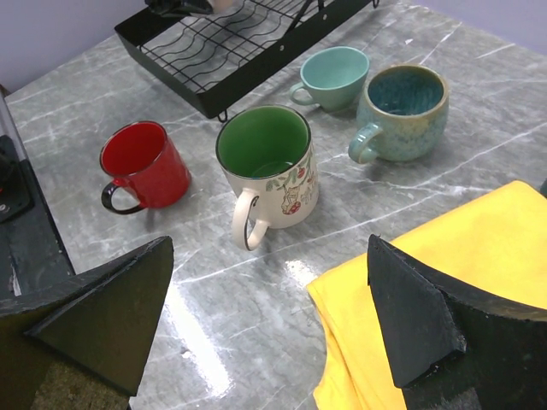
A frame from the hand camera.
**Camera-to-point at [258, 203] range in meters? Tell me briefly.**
That's 0.360 m.

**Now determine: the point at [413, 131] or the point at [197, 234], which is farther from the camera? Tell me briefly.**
That would be the point at [197, 234].

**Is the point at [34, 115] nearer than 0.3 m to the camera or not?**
No

